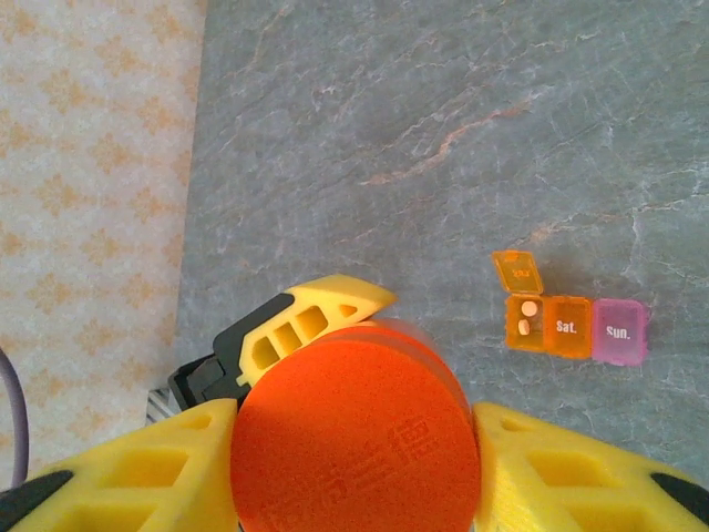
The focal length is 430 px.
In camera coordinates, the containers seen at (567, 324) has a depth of 28.6cm.
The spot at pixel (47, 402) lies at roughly 64.6cm from the camera.
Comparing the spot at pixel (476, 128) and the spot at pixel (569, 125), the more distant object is the spot at pixel (476, 128).
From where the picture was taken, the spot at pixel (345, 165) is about 45.3cm away.
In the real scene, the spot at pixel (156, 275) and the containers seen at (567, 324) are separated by 66.1cm, point to point.
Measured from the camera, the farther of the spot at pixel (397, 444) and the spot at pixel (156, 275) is the spot at pixel (156, 275).
